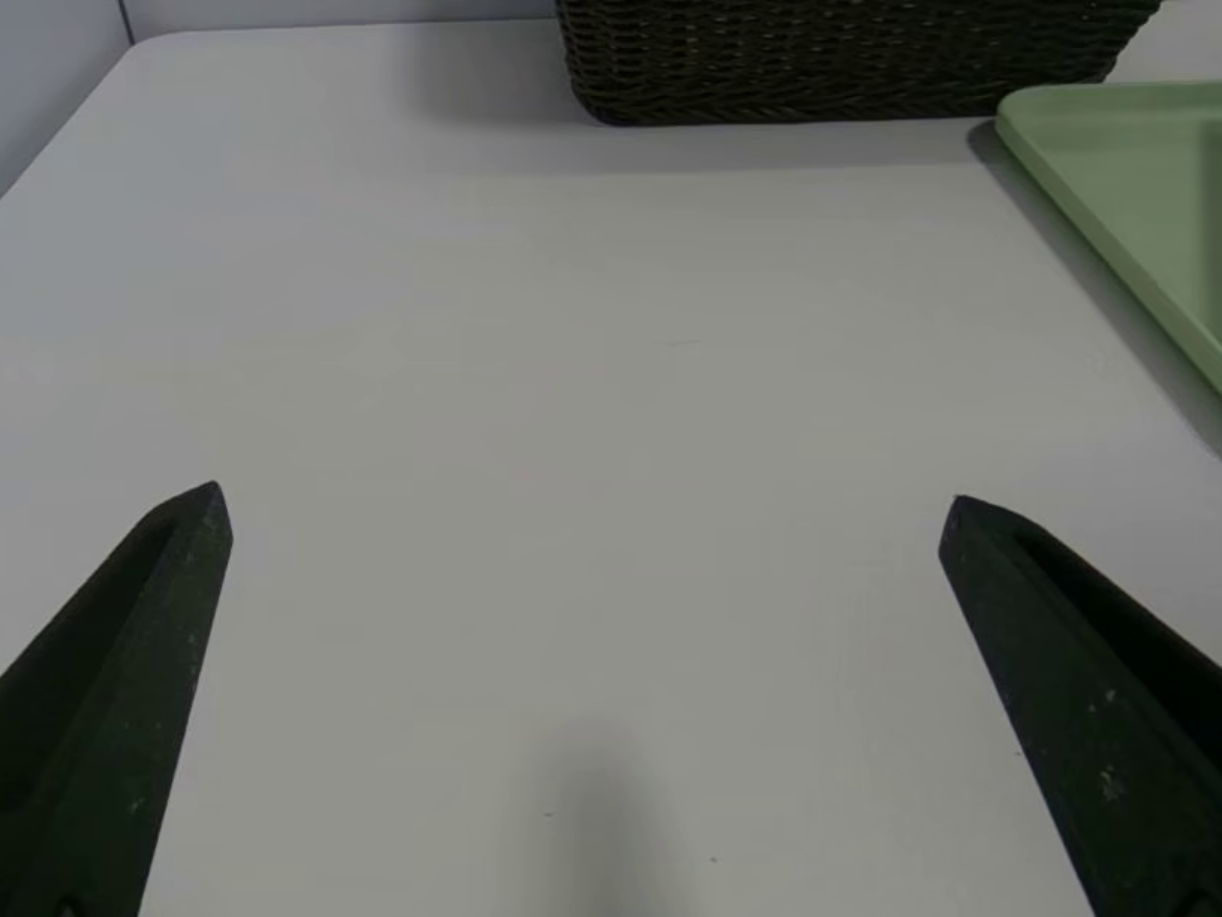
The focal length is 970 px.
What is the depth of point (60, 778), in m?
0.076
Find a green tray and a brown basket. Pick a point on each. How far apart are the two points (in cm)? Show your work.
Green tray: at (1125, 147), depth ≈ 40.1 cm
Brown basket: at (679, 62), depth ≈ 40.8 cm
Difference in the image plane ≈ 19.0 cm
Depth difference = 40.8 − 40.1 = 0.7 cm
Distance = √(difference in the image plane² + depth difference²) = √(19.0² + 0.7²) = 19.0 cm
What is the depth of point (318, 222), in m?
0.387
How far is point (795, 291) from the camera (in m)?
0.336
